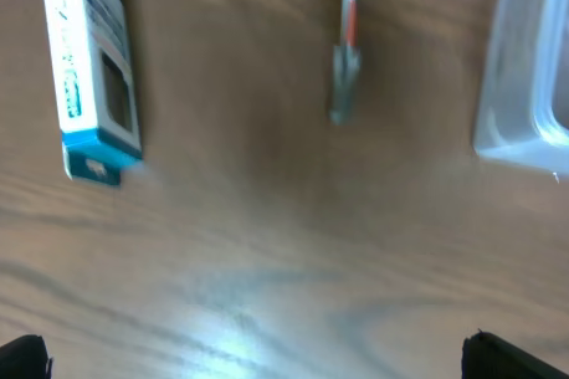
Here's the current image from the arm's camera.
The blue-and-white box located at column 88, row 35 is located 216mm from the end effector's fingertips.
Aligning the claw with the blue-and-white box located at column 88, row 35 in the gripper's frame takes 101mm left and 61mm up.
